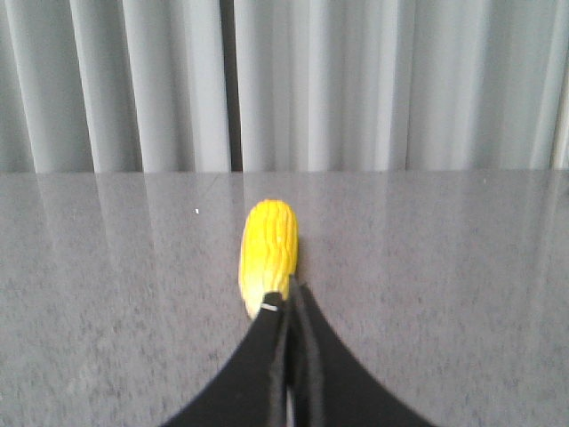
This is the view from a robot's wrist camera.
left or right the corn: left
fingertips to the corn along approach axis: 22.2 cm
